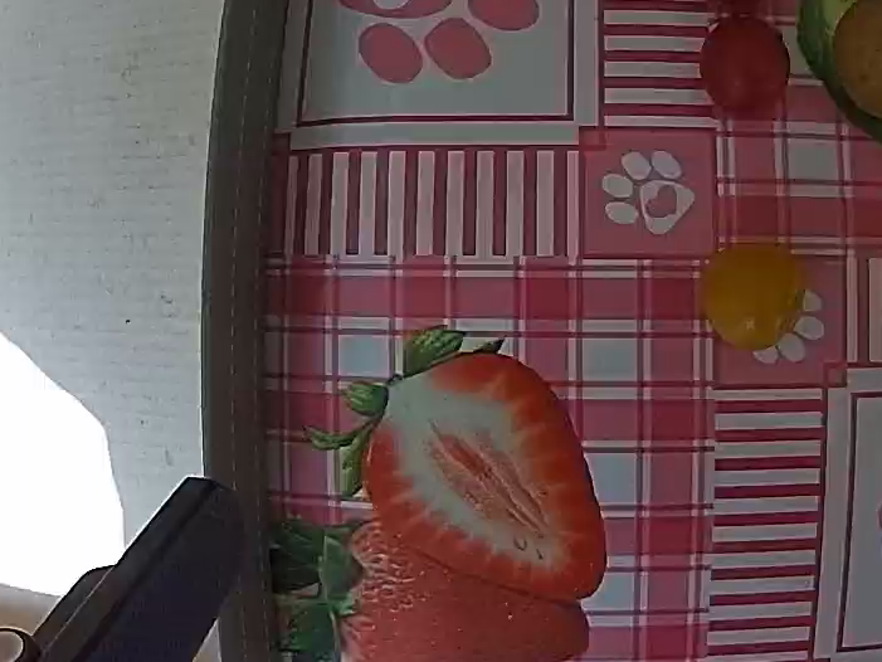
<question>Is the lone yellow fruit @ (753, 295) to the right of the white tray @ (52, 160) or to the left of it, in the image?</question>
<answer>right</answer>
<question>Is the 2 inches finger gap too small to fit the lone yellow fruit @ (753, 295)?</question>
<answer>no</answer>
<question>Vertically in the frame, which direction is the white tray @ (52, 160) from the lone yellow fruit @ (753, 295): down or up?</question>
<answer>up</answer>
